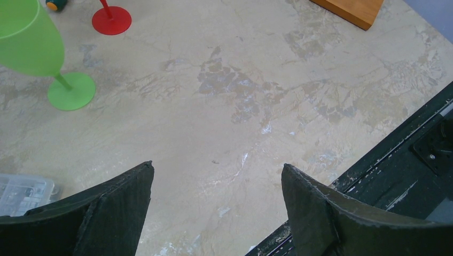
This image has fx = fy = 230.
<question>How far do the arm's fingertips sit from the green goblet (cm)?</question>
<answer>26.7 cm.</answer>
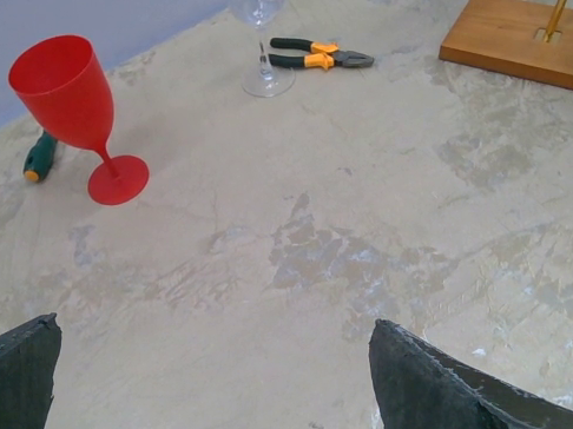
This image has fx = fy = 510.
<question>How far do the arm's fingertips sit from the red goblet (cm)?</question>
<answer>37.2 cm.</answer>
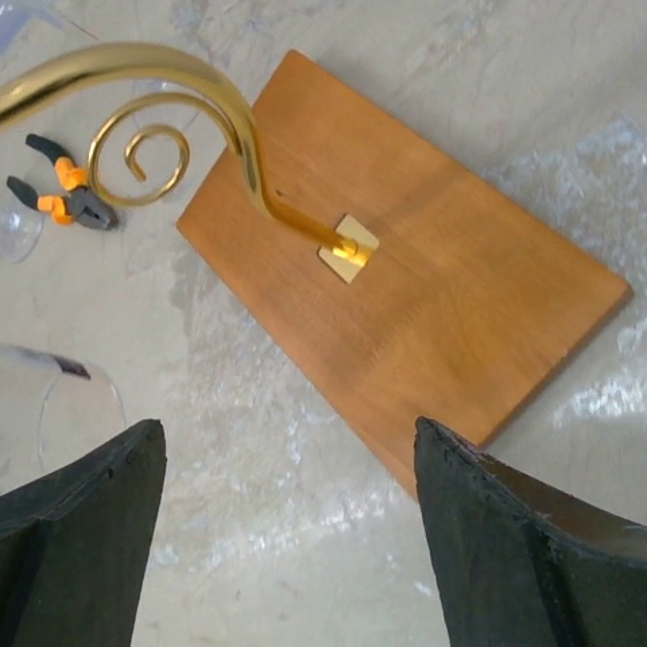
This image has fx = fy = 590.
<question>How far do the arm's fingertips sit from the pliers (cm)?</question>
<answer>32.8 cm.</answer>
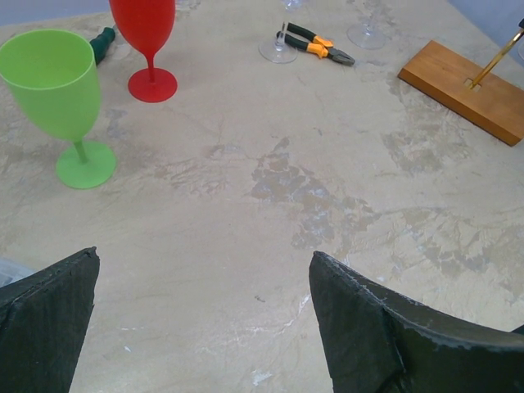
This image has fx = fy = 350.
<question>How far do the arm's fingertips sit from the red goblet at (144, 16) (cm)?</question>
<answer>35.9 cm.</answer>
